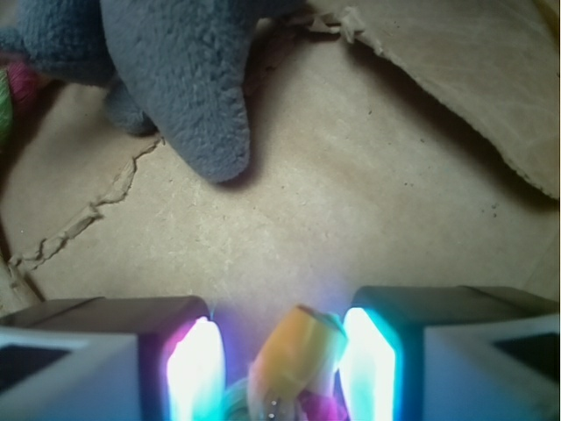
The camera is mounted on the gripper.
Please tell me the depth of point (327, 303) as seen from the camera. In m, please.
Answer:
0.065 m
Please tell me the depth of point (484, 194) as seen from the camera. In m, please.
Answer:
0.067 m
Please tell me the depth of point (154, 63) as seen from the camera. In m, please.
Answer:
0.052 m
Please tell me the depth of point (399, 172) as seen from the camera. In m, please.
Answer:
0.070 m
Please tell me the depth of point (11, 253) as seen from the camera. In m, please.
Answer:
0.072 m
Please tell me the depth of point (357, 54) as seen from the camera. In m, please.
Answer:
0.078 m
